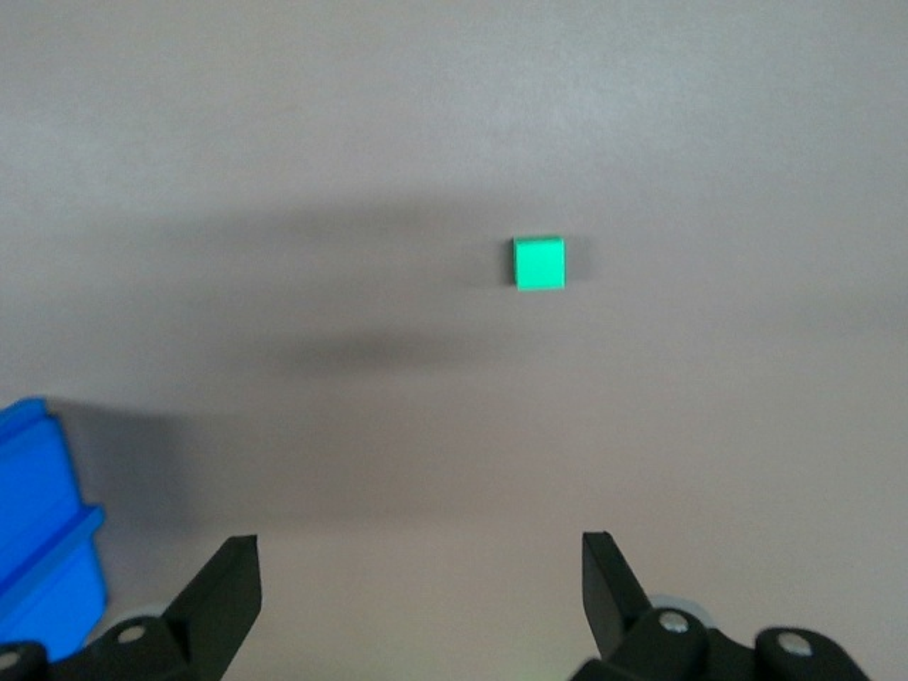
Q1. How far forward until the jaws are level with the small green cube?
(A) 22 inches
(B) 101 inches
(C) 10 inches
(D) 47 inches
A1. (C)

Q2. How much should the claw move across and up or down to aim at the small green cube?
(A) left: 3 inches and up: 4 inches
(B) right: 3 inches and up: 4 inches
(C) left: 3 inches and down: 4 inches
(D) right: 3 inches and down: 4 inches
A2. (B)

